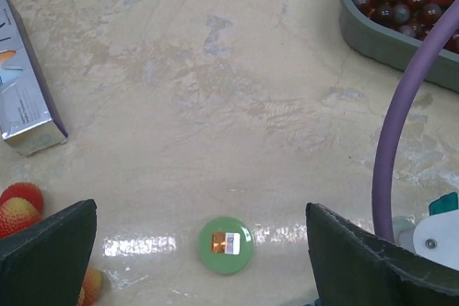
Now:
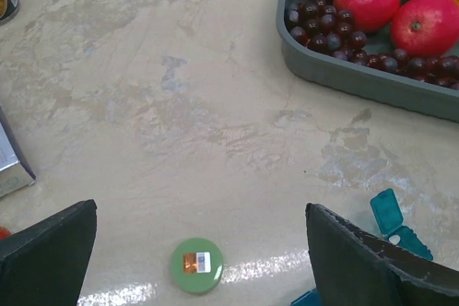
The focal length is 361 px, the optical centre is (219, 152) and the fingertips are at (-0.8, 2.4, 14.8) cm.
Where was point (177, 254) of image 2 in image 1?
[206, 231]
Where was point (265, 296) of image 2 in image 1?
[293, 284]
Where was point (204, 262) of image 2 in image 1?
[233, 243]
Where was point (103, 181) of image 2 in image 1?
[135, 146]
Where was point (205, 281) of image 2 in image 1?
[232, 263]
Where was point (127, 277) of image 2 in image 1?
[153, 248]
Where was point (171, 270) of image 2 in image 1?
[199, 246]
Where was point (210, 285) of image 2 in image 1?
[237, 267]
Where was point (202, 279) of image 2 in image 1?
[229, 261]
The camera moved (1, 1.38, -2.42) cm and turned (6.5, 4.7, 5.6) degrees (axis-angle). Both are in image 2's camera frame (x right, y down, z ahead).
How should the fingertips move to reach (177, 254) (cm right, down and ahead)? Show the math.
Same point in image 1: (206, 231)
Lens distortion: small
With the camera's turn undone = (206, 231) rotated by (-6.5, -4.7, -5.6) degrees = (185, 278)
Shift in y = 278 - 254 = 24 px
Pixels from centre = 278 - 152 = 126 px
Depth = (focal length · move down - pixels from centre · move ahead) / shift = (361 · 1.38 - 126 · (-2.42)) / 24 = (498.18 - (-304.92)) / 24 = 803.1 / 24 = 33.5 cm
Right of the camera ≈ -4.0 cm
Down from the camera ≈ 9.6 cm
Offset = (right, down, depth) - fingertips = (-4.0, 9.6, 33.5) - (-0.8, 2.4, 14.8) = (-3.2, 7.2, 18.7) cm
Is that point where the fingertips would close? no
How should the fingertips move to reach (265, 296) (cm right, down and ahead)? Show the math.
Same point in image 1: (293, 284)
Lens distortion: small
With the camera's turn undone = (293, 284) rotated by (-6.5, -4.7, -5.6) degrees = (280, 323)
Shift in y = 323 - 296 = 27 px
Pixels from centre = 323 - 152 = 171 px
Depth = (focal length · move down - pixels from centre · move ahead) / shift = (361 · 1.38 - 171 · (-2.42)) / 27 = (498.18 - (-413.82)) / 27 = 912 / 27 = 33.8 cm
Right of the camera = (x - centre x) · depth / focal length = (265 - 219) · 33.8 / 361 = 4.3 cm
Down from the camera = (y - centre y) · depth / focal length = (296 - 152) · 33.8 / 361 = 13.5 cm
Offset = (right, down, depth) - fingertips = (4.3, 13.5, 33.8) - (-0.8, 2.4, 14.8) = (5.1, 11.1, 19.0) cm
Is that point where the fingertips would close? no
